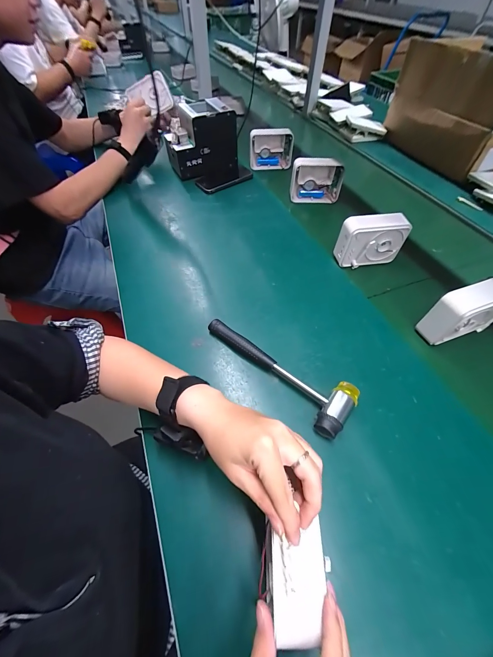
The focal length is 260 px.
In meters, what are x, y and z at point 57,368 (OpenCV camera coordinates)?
(-0.195, 0.041, 0.270)

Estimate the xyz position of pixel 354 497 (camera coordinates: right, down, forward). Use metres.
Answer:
(0.132, 0.206, 0.320)

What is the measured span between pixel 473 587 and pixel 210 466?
0.31m

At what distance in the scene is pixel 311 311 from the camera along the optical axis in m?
0.49

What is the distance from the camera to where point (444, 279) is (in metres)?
0.55

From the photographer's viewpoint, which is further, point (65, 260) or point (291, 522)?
point (65, 260)

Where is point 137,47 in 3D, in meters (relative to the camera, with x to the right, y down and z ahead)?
(-0.700, -1.811, 1.692)

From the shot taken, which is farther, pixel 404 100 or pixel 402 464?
pixel 404 100

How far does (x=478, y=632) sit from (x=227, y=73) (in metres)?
2.43

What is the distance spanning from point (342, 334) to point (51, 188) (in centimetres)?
72.1

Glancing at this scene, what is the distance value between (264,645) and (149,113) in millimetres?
1060

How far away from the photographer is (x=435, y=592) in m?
0.27

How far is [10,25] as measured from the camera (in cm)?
53.5

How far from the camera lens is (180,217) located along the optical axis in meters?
0.67

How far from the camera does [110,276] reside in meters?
0.87

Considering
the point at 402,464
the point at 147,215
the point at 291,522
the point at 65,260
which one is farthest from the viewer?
the point at 65,260

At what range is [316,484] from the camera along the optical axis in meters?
0.21

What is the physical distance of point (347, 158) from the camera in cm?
98.5

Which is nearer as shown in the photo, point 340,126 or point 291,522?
point 291,522

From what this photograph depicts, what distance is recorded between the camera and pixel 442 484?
32.5 cm

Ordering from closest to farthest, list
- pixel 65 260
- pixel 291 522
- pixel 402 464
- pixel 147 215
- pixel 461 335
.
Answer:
pixel 291 522
pixel 402 464
pixel 461 335
pixel 147 215
pixel 65 260

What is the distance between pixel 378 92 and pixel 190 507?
76.66 inches

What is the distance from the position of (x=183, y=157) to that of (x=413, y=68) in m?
0.80
